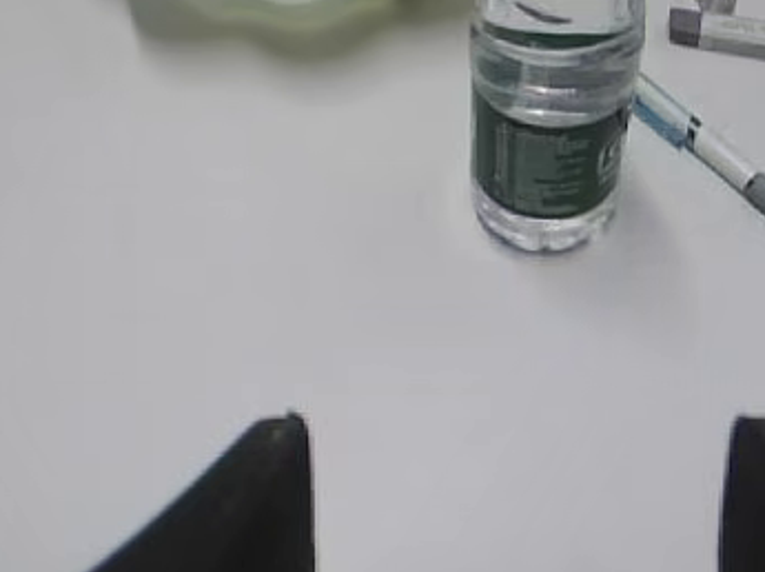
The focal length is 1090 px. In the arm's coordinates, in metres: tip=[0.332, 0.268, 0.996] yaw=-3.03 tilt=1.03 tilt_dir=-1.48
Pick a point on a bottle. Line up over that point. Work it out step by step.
Bottle: at (551, 67)
Spot straight below the gripper: below the image
Gap right in the image ≈ 0.020 m
Gap up in the image ≈ 0.198 m
Image right, in the arm's axes = (cos(yaw), sin(yaw)) = (cos(-3.03), sin(-3.03)) = (-0.994, -0.111)
Image up, in the arm's axes = (-sin(yaw), cos(yaw)) = (0.111, -0.994)
Move = gap right · image right + gap up · image up = 0.020 · (-0.994, -0.111) + 0.198 · (0.111, -0.994) = (0.002, -0.199) m
Goal = tip + move = (0.332, 0.268) + (0.002, -0.199) = (0.334, 0.069) m
Length of the move = √(0.002² + (-0.199)²) = 0.199 m
Lined up already (within 0.02 m)? 0.199 ≥ 0.02, so no
